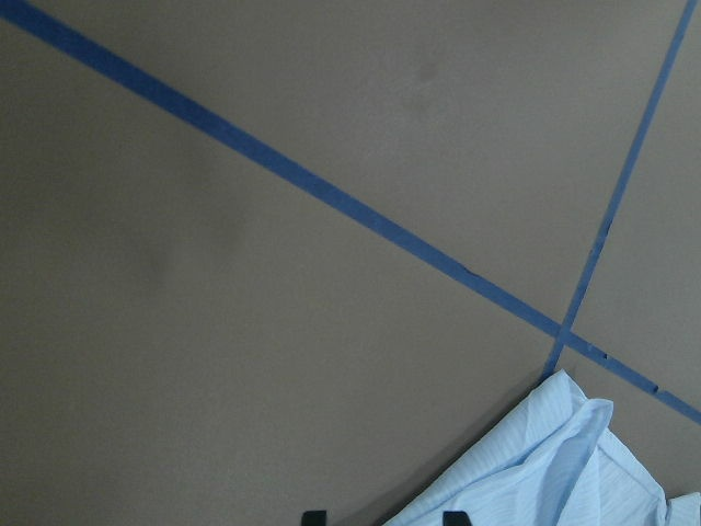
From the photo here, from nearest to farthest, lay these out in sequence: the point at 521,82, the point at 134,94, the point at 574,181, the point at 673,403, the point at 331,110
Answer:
the point at 134,94 → the point at 331,110 → the point at 521,82 → the point at 574,181 → the point at 673,403

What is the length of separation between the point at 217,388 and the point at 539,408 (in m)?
0.206

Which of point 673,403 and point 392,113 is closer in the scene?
point 392,113

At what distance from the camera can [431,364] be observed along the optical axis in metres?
0.294

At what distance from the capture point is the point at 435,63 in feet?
0.900

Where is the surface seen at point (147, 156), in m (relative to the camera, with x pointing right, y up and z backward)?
(-0.085, 0.046, -0.213)

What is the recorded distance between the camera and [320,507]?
27.1cm

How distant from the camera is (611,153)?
347 millimetres

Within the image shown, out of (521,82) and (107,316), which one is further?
(521,82)

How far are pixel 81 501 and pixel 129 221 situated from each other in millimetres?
120

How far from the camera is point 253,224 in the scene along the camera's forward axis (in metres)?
0.237

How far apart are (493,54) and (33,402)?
28.7 cm

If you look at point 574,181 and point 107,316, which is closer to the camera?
point 107,316

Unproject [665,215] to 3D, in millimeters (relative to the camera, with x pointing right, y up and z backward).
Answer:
(237, 38, -383)

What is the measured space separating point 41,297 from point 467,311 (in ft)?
0.708

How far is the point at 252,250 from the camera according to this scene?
23.8 centimetres

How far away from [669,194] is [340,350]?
11.41 inches

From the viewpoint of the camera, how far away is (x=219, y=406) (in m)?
0.239

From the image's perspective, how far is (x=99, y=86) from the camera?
0.202 meters

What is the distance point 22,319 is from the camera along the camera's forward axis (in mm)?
199

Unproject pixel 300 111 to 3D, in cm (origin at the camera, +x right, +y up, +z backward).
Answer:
(-2.4, 7.3, -24.2)

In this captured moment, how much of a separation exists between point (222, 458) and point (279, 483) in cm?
3.5

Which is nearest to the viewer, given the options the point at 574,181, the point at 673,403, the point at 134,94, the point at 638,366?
the point at 134,94
